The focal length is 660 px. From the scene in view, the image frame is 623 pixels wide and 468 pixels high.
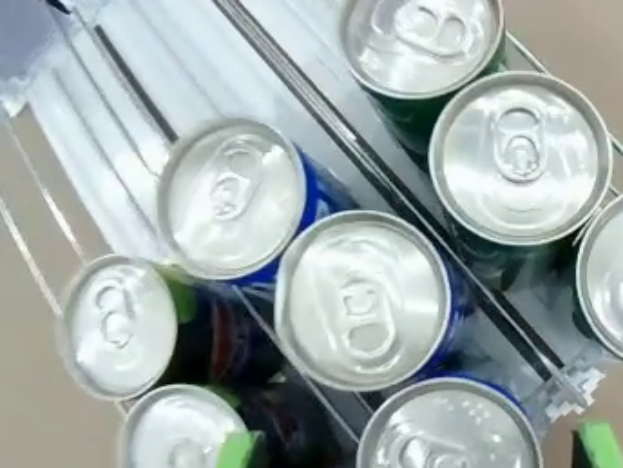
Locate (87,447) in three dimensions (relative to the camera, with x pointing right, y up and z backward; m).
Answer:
(-0.139, -0.127, -0.368)

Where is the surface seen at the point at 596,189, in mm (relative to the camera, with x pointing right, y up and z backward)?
(79, 13, -169)

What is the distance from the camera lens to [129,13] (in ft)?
1.293

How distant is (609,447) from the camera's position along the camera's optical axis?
0.396 feet

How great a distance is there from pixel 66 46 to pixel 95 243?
0.448ft

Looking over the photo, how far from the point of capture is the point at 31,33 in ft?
5.311

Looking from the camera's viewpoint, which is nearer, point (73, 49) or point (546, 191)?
point (546, 191)

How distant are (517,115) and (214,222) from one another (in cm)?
9.7

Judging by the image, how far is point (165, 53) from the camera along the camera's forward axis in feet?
1.247

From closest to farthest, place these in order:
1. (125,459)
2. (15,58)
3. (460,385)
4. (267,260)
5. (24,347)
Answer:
(460,385), (267,260), (125,459), (24,347), (15,58)

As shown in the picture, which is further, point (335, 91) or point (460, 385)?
point (335, 91)

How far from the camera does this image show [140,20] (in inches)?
15.37

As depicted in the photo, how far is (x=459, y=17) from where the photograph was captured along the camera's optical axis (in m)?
0.187

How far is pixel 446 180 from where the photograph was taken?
18.1 cm

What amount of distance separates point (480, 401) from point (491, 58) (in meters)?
0.100

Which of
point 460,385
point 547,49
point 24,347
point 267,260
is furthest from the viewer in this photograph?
point 24,347

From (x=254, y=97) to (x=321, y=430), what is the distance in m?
0.182

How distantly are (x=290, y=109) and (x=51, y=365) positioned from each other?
0.704 ft

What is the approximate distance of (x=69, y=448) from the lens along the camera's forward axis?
37.2 centimetres

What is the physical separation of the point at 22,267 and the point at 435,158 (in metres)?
0.317

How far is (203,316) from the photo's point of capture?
23.9cm

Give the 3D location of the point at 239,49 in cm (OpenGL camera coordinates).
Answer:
(-4.3, 10.5, -36.5)

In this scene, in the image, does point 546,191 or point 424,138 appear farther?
point 424,138
